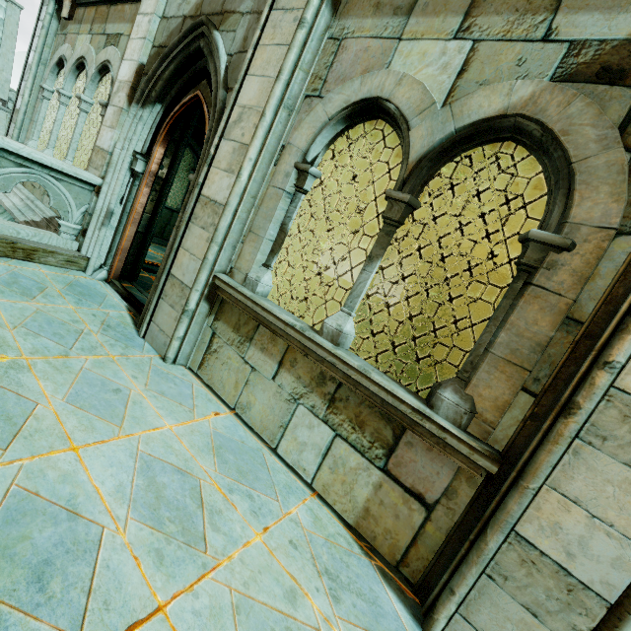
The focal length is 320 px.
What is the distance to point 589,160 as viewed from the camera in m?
1.69

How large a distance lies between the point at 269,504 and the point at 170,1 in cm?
561

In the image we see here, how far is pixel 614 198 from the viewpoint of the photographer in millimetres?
1626

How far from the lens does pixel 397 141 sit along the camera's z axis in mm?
2406

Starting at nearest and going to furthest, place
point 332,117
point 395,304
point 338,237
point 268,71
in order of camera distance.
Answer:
1. point 332,117
2. point 268,71
3. point 338,237
4. point 395,304

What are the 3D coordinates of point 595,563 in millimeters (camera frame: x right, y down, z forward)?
(1275, 1127, 1435)

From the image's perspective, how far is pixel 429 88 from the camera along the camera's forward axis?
7.22 feet

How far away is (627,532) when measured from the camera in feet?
4.57

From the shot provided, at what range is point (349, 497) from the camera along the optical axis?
2.23 meters

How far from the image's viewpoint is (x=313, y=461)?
7.89ft

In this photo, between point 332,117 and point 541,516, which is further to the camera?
point 332,117

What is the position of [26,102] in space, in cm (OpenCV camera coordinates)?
(-581, -429, 634)

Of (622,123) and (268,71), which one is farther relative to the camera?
(268,71)

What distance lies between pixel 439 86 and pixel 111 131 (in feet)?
13.8

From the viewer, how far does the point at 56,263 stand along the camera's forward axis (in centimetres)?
416

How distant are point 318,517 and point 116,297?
3663 mm

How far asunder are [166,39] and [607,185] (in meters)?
4.82

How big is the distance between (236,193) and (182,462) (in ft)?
7.32

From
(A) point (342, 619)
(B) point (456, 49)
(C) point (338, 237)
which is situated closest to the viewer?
(A) point (342, 619)

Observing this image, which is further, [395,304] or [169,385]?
[395,304]

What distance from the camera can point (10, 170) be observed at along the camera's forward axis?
3635 mm

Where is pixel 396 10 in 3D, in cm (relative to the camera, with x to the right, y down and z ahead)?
(62, -231, 239)

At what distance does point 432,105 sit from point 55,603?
3256mm
